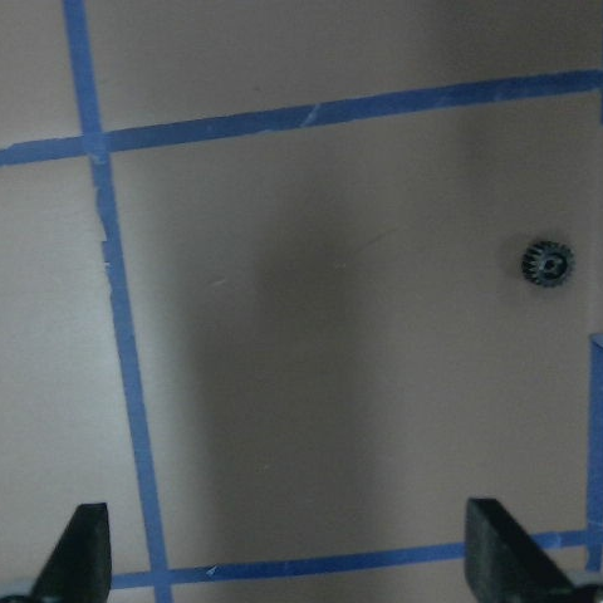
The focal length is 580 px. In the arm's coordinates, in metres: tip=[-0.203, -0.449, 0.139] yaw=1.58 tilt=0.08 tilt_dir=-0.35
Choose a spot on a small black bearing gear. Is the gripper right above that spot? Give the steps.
Small black bearing gear: pixel (549, 260)
Spot straight below the gripper: (271, 361)
Offset right in the image ≈ 0.136 m
Offset up in the image ≈ 0.051 m
Image right, in the arm's axes = (cos(yaw), sin(yaw)) = (cos(1.58), sin(1.58)) = (-0.009, 1.000)
Image up, in the arm's axes = (-sin(yaw), cos(yaw)) = (-1.000, -0.009)
Move = offset right × image right + offset up × image up = 0.136 × (-0.009, 1.000) + 0.051 × (-1.000, -0.009) = (-0.052, 0.136) m
New position = tip + move = (-0.203, -0.449) + (-0.052, 0.136) = (-0.255, -0.313) m
Distance to move = √((-0.052)² + 0.136²) = 0.146 m
Lined up (within 0.02 m)? 0.146 ≥ 0.02, so no
